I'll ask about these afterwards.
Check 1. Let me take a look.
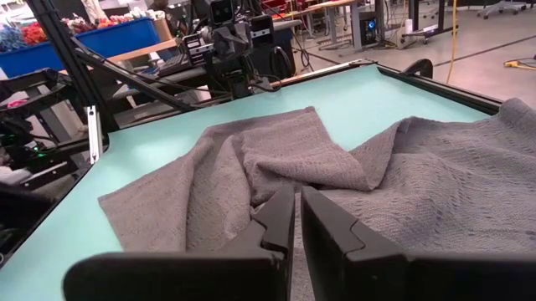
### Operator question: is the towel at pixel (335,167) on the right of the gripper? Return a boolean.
true

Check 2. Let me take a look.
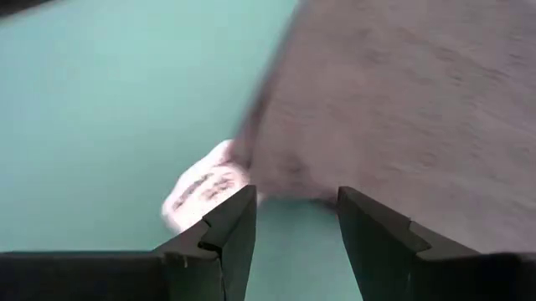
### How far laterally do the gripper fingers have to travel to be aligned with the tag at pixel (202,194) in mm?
left by 45

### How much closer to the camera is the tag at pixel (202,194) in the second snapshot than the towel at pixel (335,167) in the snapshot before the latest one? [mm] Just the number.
210

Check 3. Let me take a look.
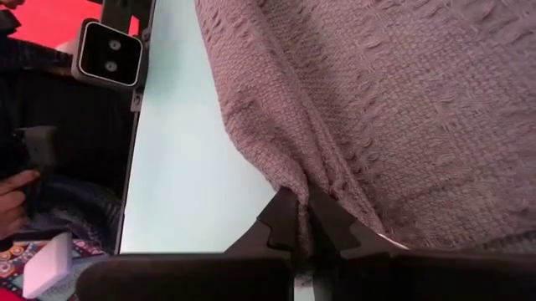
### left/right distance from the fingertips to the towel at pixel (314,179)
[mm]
right by 8

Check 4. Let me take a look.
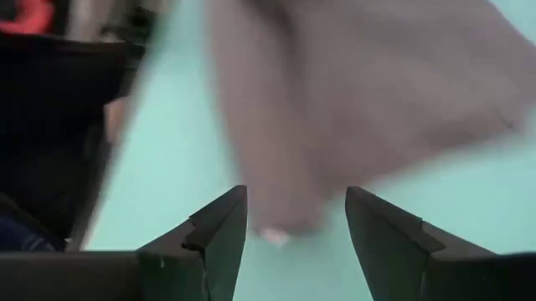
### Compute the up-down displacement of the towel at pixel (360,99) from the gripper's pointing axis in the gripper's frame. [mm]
up by 17

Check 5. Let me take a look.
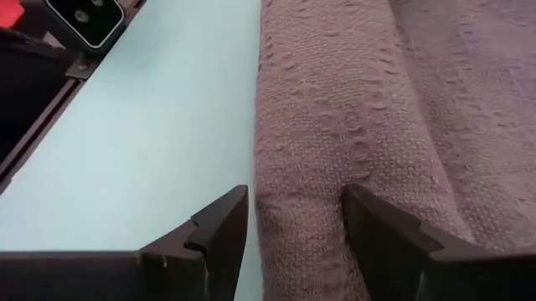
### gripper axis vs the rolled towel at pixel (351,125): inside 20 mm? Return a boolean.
false

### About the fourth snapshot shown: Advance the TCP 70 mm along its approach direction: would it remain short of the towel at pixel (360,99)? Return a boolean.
true

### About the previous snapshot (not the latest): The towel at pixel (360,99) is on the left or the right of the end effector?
right

